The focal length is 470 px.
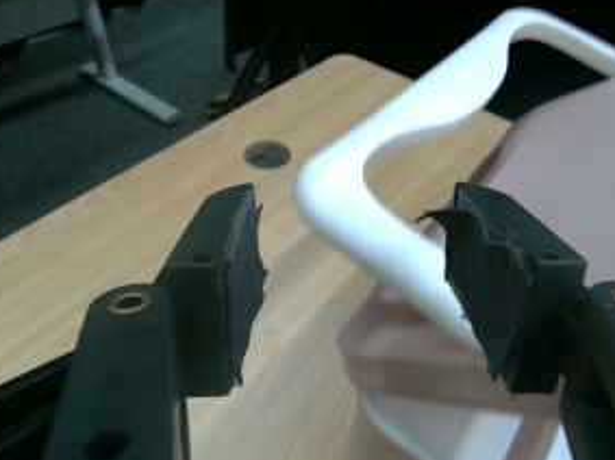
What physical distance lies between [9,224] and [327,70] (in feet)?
3.525

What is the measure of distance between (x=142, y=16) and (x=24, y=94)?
2.488ft

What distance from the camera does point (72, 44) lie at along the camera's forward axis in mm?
1991

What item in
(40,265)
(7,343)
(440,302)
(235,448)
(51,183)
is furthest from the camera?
(51,183)

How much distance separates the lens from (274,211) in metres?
0.448

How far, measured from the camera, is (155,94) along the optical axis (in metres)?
1.771

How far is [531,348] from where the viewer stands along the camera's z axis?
8.0 cm

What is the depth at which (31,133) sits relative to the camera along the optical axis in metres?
1.566

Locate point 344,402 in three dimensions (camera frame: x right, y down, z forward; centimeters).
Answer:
(2.5, 11.8, 32.1)

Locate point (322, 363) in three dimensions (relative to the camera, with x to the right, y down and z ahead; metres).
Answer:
(0.011, 0.097, 0.341)

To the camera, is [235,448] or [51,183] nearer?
[235,448]

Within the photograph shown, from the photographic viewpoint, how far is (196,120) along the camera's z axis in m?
1.672

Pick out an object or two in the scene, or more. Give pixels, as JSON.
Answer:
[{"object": "white handle", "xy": [374, 207]}]

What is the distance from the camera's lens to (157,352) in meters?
0.064

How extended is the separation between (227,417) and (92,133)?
1.502 meters

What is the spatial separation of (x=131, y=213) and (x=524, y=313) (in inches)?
16.16

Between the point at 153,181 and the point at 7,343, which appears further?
the point at 153,181

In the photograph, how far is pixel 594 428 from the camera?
6.9 centimetres
